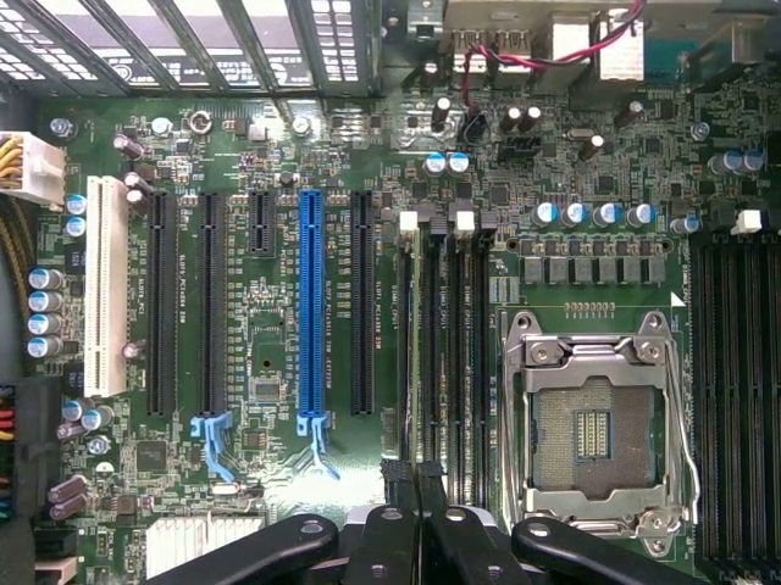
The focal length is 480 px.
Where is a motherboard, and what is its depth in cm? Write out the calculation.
Position in the image: (315, 291)
Edge pixels: (34, 339), (691, 329)
Apparent size = sqrt((691 - 34)^2 + (339 - 329)^2) = 657 px
Actual size: about 27.3 cm
Distance from the camera = focal length * actual size / apparent size = 480 * 27.3 / 657 = 19.9 cm
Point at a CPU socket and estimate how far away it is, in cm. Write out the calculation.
Position in the image: (603, 453)
Edge pixels: (500, 433), (687, 434)
Apparent size = sqrt((687 - 500)^2 + (434 - 433)^2) = 187 px
Actual size: about 7.9 cm
Distance from the camera = focal length * actual size / apparent size = 480 * 7.9 / 187 = 20.3 cm
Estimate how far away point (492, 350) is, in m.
0.202
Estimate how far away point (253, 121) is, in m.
0.204
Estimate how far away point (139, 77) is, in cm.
19.0
